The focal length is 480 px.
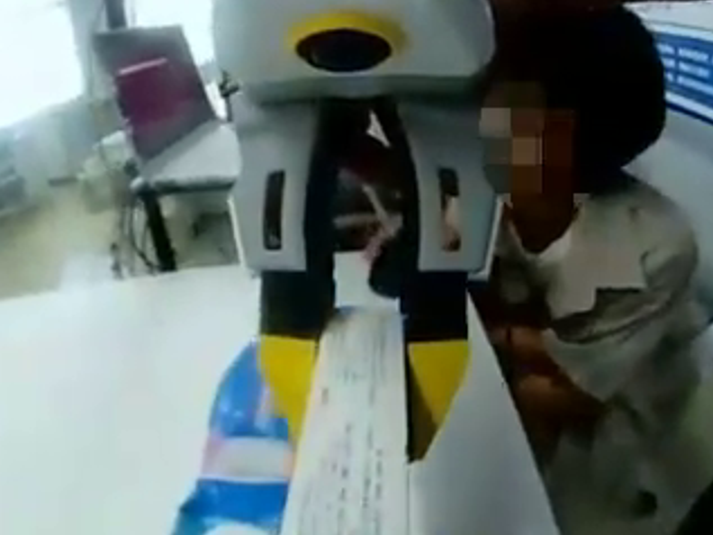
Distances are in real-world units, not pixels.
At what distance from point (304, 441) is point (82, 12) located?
502.8 cm

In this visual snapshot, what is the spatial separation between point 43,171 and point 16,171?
342 millimetres

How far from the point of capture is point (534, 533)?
0.852 ft

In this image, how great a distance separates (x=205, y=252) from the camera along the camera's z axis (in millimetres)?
2378

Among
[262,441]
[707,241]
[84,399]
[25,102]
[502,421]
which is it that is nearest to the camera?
[262,441]

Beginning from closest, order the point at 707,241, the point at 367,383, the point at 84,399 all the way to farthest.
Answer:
the point at 367,383 → the point at 84,399 → the point at 707,241

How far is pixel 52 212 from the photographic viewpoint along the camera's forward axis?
342.7 centimetres

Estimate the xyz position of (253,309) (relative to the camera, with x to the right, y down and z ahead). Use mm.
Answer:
(-116, 45, 524)

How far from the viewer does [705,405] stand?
1.228m

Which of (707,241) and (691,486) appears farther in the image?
(691,486)

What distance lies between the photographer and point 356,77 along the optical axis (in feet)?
0.438

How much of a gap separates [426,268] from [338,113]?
0.062 meters

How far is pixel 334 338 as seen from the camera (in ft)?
0.502

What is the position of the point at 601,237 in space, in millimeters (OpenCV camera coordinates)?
(319, -49, 562)

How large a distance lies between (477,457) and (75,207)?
3.967 meters

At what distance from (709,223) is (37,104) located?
503.0 centimetres

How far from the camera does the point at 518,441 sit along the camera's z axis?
13.04 inches

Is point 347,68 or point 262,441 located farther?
point 262,441

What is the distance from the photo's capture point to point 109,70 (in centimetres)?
58.3

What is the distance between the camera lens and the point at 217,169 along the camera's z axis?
66.1 cm

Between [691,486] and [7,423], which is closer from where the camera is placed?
[7,423]

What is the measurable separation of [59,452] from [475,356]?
0.397 m

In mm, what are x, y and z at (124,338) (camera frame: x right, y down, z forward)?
(-264, 74, 492)
